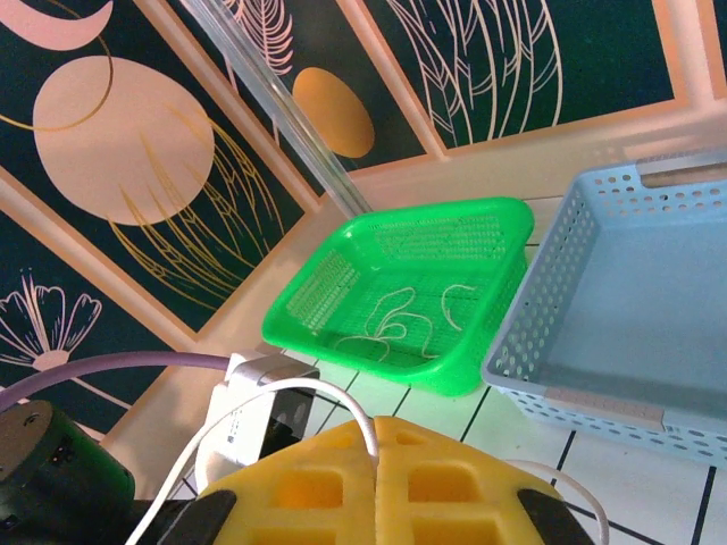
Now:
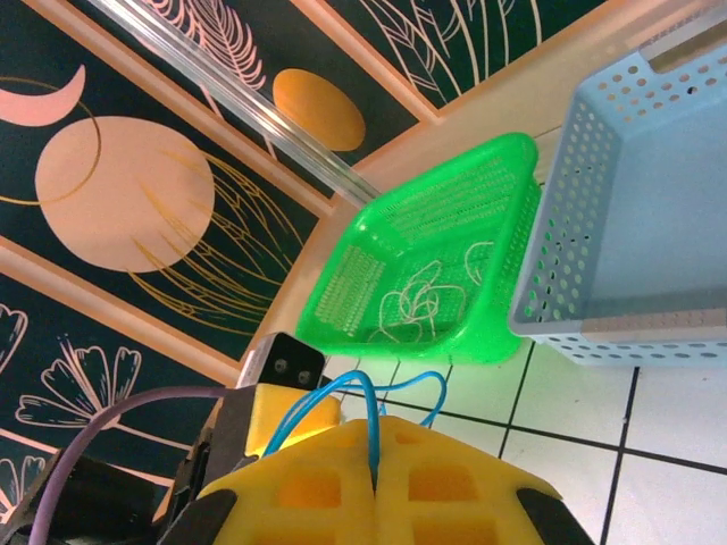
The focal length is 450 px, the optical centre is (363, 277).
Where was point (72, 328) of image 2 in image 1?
[37, 264]
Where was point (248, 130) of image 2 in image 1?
[258, 109]
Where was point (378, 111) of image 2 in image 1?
[391, 133]
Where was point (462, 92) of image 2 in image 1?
[474, 142]
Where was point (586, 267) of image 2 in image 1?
[550, 334]
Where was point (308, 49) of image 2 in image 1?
[343, 57]
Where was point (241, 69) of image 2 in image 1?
[269, 52]
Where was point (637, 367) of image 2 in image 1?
[574, 431]
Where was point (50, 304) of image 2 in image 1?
[20, 234]
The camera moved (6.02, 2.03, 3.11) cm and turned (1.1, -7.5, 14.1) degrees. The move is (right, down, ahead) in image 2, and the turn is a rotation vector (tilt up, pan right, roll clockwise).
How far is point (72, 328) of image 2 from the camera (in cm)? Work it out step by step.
Match in image 1: (37, 264)
Lens distortion: small
With the camera's turn undone = (37, 264) rotated by (-1.1, 7.5, -14.1) degrees = (126, 340)
Shift in x = 126 − 72 = 54 px
Pixels from centre = 126 − 363 = -237 px
Depth = (focal length × move right − pixels from centre × move ahead) ÷ shift = (450 × 6.02 − (-237) × 3.11) ÷ 54 = (2709 − (-737.07)) ÷ 54 = 3446.07 ÷ 54 = 63.8 cm
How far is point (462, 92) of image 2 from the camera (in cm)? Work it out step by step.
Match in image 1: (474, 142)
Lens distortion: small
With the camera's turn undone = (474, 142) rotated by (-1.1, 7.5, -14.1) degrees = (500, 116)
Shift in x = 500 − 462 = 38 px
Pixels from centre = 500 − 363 = 137 px
Depth = (focal length × move right − pixels from centre × move ahead) ÷ shift = (450 × 6.02 − 137 × 3.11) ÷ 38 = (2709 − 426.07) ÷ 38 = 2282.93 ÷ 38 = 60.1 cm
